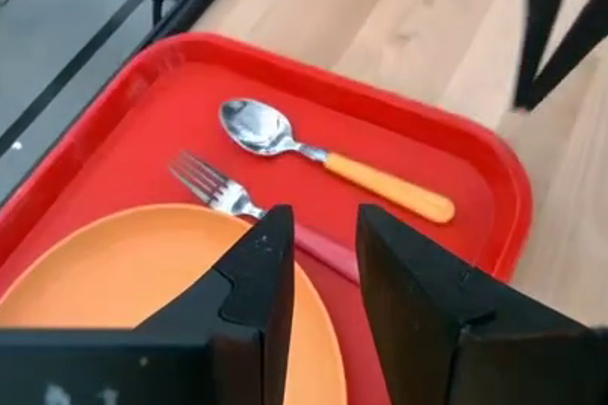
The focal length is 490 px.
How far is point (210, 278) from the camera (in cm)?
7.1
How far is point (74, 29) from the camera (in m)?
2.03
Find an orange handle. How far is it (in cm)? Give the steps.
Location: (425, 203)
Endpoints: (325, 162), (452, 214)
Size in the image = sqrt((452 - 325)^2 + (214 - 162)^2) = 137 px
True size ≈ 9.9 cm
Distance from the camera = focal length * true size / size in the image = 490 * 9.9 / 137 = 35.4 cm
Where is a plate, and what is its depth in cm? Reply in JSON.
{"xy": [114, 272], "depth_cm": 35.2}
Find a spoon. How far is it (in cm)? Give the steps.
Location: (254, 123)
Endpoints: (221, 109), (446, 222)
Size in the image = sqrt((446 - 221)^2 + (222 - 109)^2) = 252 px
True size ≈ 19.6 cm
Distance from the camera = focal length * true size / size in the image = 490 * 19.6 / 252 = 38.1 cm
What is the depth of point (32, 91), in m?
1.90
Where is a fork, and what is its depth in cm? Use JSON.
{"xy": [221, 194], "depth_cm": 38.2}
